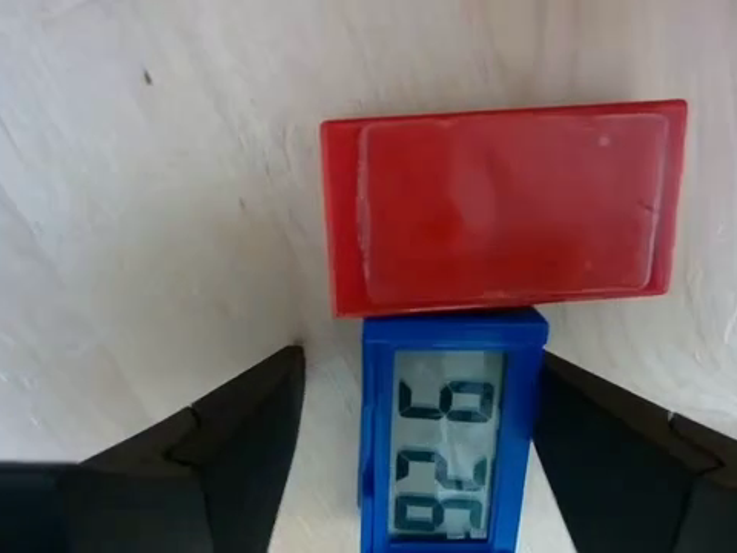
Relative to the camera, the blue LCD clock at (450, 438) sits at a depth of 0.095 metres.
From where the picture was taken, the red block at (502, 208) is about 0.079 metres away.
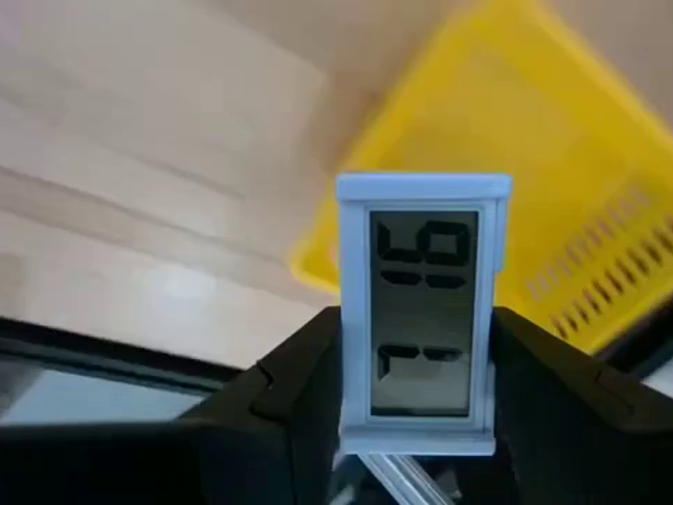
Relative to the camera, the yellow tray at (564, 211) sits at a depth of 0.222 metres.
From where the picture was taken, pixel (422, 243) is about 0.092 metres away.
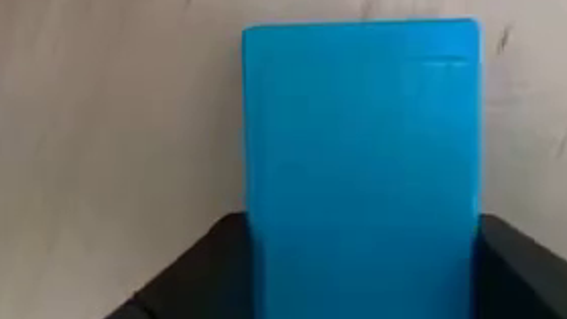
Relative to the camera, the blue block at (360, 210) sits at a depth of 0.097 metres.
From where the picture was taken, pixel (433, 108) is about 0.094 metres away.
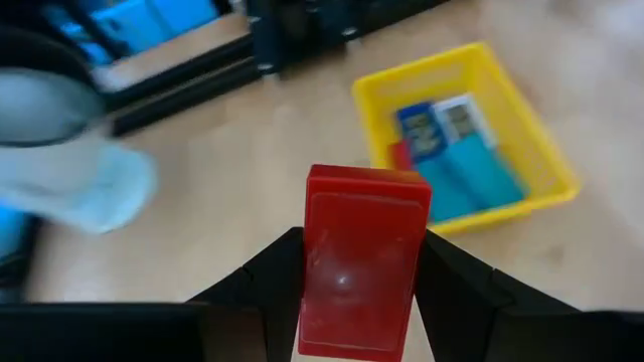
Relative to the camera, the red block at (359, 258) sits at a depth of 0.092 metres.
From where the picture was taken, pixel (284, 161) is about 0.350 metres away.
